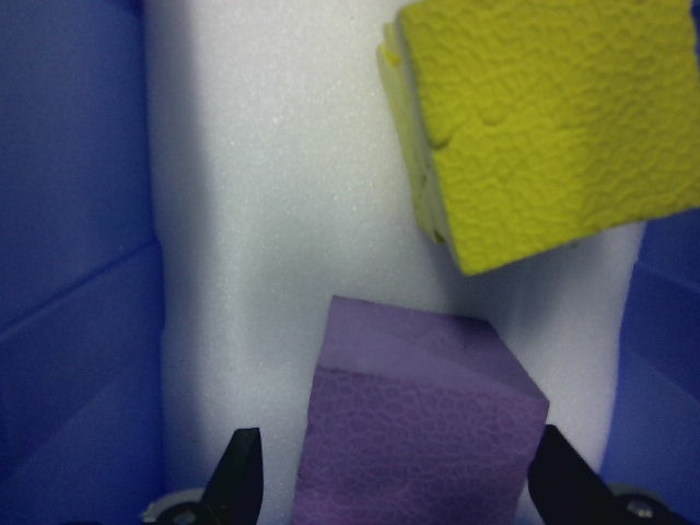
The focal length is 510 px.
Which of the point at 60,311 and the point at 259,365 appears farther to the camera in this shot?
the point at 259,365

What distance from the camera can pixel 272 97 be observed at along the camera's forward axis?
0.538 ft

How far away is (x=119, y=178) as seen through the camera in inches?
5.88

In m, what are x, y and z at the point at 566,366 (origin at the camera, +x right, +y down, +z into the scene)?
(0.078, 0.038, 0.187)

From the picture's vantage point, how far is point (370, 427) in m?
0.13

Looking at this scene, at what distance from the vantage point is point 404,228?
0.17 metres

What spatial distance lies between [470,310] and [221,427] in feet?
0.34

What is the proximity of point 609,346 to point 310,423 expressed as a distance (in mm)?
119

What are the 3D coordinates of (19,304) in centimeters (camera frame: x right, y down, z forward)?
(-7.3, 0.9, 11.0)

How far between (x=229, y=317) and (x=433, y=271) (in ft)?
0.24

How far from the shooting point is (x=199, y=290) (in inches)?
7.03

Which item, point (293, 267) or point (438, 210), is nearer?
point (438, 210)

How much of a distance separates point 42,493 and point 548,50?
0.502 ft

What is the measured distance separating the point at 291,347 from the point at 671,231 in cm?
13.4

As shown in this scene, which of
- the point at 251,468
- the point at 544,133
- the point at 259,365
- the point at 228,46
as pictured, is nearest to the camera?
the point at 544,133

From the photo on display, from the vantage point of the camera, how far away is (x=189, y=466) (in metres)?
0.20

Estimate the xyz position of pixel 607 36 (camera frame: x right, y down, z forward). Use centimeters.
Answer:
(5.1, -4.6, 10.3)

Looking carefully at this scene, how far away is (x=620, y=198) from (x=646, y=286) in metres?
0.08

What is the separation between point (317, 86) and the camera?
16.3 centimetres

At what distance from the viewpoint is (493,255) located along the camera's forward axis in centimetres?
11.4

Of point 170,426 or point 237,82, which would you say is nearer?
point 237,82

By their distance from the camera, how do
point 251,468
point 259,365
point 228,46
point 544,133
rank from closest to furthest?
point 544,133 → point 251,468 → point 228,46 → point 259,365

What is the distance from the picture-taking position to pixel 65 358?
127 mm
